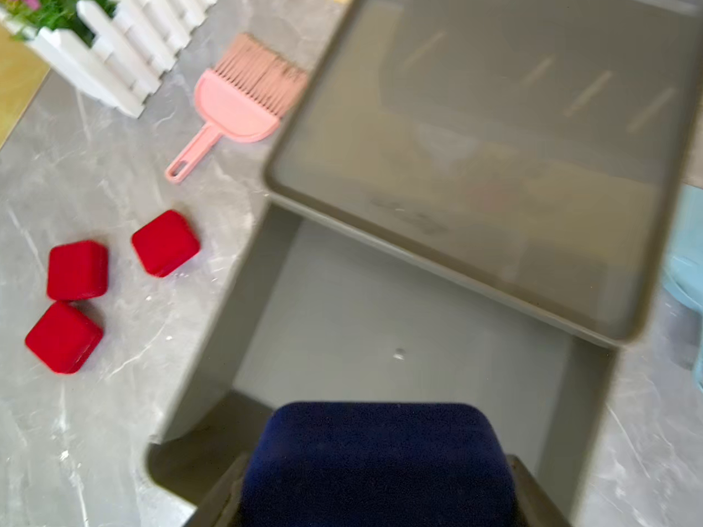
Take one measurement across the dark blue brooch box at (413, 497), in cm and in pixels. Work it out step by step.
Real span: about 5.5 cm
Opposite edges: (241, 497), (515, 497)
Apparent span = 515 - 241 = 274 px
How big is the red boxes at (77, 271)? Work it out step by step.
Real span: about 6.2 cm
Opposite edges: (77, 241), (77, 300)
Apparent span = 300 - 241 = 59 px
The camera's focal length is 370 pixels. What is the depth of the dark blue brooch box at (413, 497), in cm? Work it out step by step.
Distance from the camera = focal length * real span / apparent span = 370 * 5.5 / 274 = 7.4 cm
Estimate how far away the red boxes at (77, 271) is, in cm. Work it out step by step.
Distance from the camera = focal length * real span / apparent span = 370 * 6.2 / 59 = 38.9 cm
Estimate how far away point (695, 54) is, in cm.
19.8
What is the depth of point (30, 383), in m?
0.406
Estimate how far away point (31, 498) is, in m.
0.375
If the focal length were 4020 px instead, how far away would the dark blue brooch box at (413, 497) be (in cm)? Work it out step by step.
Distance from the camera = focal length * real span / apparent span = 4020 * 5.5 / 274 = 80.7 cm
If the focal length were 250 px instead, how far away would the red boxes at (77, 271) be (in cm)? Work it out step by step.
Distance from the camera = focal length * real span / apparent span = 250 * 6.2 / 59 = 26.3 cm
